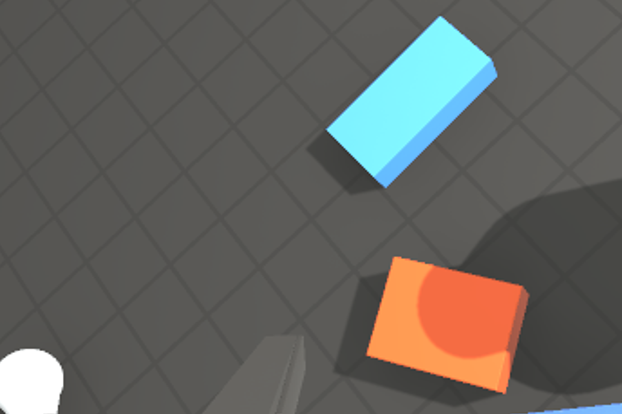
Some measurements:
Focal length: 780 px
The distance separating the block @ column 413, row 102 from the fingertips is 145 mm.
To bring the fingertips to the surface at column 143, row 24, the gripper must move 133 mm left, 37 mm up and 214 mm forward.
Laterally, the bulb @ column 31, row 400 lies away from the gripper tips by 155 mm left.
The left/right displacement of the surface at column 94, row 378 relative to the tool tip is 139 mm left.
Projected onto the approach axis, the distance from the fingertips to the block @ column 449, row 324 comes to 86 mm.
